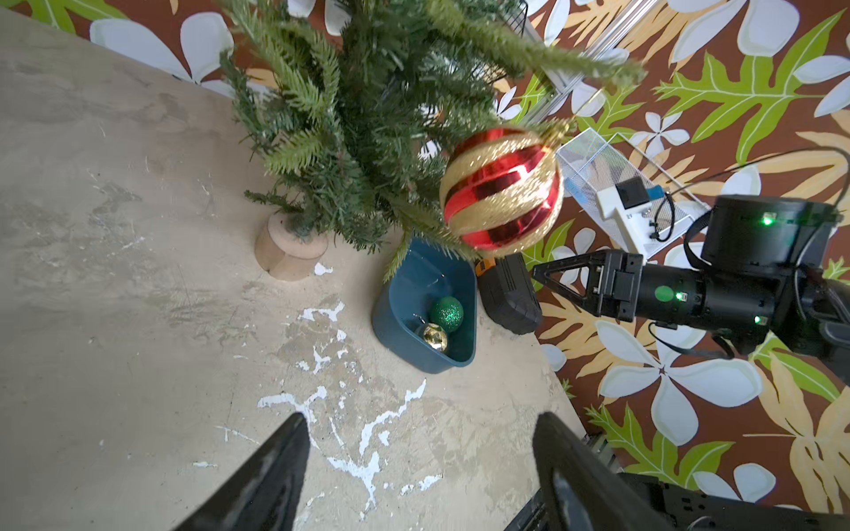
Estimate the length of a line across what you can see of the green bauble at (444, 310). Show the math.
Actual size ≈ 5.4 cm
Opposite edges: (434, 304), (462, 322)
Size in pixels = √((462 - 434)² + (322 - 304)²) = 33 px
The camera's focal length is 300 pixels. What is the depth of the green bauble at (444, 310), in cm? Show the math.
Depth = focal length × actual size / size in pixels = 300 × 5.4 / 33 = 49.1 cm
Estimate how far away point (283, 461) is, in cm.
7.8
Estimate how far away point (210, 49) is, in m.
0.46
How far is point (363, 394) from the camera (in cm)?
36.8
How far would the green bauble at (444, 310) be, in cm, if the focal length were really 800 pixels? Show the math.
Depth = focal length × actual size / size in pixels = 800 × 5.4 / 33 = 130.9 cm
